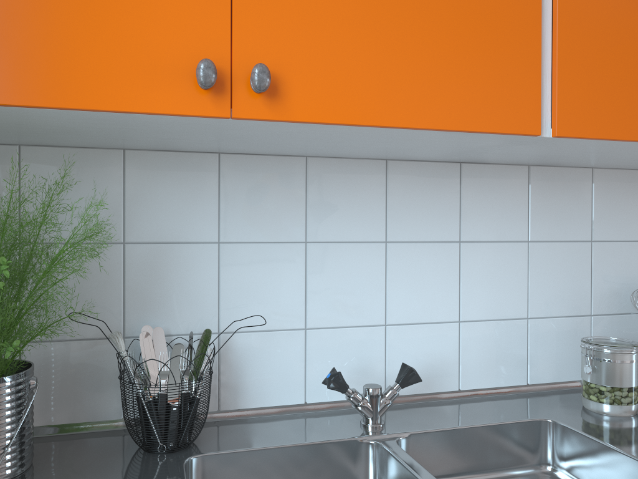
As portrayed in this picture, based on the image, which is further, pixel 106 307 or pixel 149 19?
pixel 106 307

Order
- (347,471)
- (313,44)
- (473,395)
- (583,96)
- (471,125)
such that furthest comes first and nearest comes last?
(473,395)
(347,471)
(583,96)
(471,125)
(313,44)

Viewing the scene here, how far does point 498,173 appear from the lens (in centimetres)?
131

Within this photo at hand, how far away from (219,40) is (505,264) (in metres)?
0.88

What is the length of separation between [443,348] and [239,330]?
1.58 feet

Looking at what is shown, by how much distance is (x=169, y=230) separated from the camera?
43.7 inches

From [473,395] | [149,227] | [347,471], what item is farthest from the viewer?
[473,395]

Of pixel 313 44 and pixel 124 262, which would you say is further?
pixel 124 262

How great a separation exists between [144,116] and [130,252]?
390mm

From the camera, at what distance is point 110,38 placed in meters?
0.74

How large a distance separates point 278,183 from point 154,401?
1.62ft

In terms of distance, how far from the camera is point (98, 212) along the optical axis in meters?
1.07

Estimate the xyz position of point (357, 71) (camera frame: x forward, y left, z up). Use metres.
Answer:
(0.83, -0.08, 0.24)

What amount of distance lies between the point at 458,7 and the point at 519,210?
24.0 inches

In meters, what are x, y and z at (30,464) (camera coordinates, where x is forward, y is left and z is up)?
(0.90, 0.45, -0.38)

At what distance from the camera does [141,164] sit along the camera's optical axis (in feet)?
3.59

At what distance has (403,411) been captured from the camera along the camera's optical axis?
46.9 inches

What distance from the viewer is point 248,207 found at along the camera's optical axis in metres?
1.15

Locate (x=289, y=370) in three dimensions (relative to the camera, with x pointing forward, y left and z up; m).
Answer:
(1.18, 0.03, -0.29)

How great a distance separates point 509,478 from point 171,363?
715mm

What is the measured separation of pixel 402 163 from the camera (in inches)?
49.1

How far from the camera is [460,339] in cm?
129

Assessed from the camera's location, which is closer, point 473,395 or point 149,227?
point 149,227
